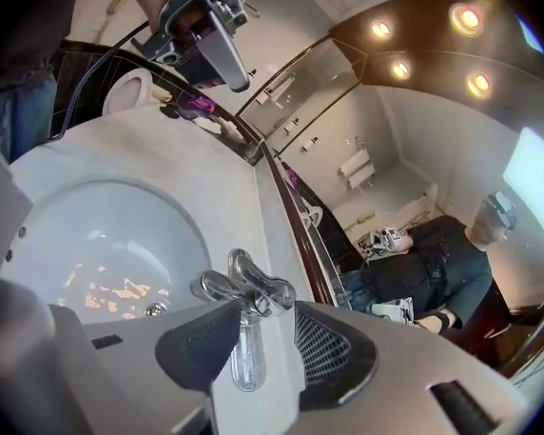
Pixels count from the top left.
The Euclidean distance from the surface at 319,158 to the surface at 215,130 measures 106 cm.
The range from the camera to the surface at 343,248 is 164 cm.
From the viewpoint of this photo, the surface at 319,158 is 141 cm away.
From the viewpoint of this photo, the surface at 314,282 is 25 cm away.
